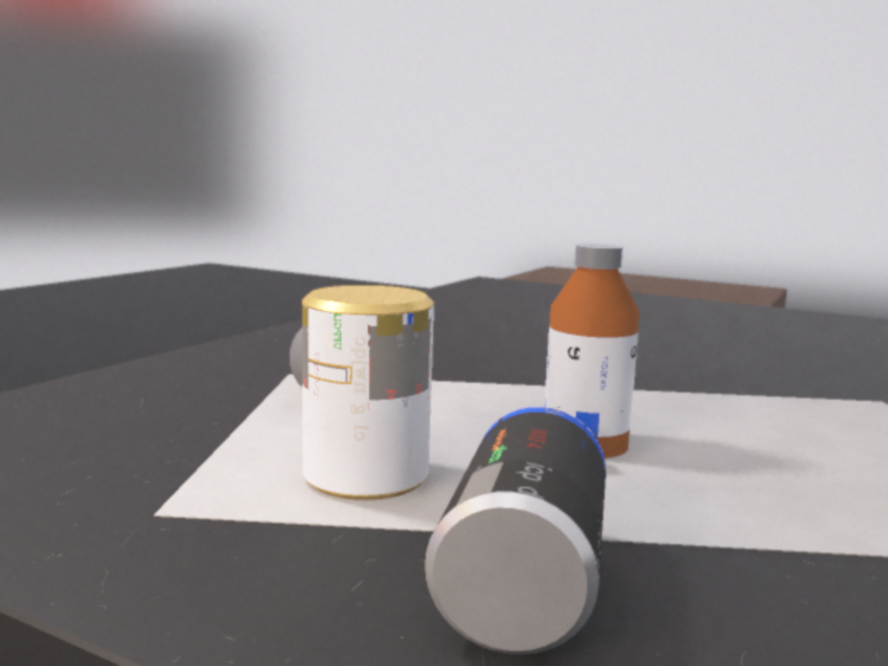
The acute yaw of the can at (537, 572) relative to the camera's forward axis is 12°.
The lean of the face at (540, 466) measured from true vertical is 78°.
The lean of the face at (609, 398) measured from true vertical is 0°.
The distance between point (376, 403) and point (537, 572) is 16.2 cm.
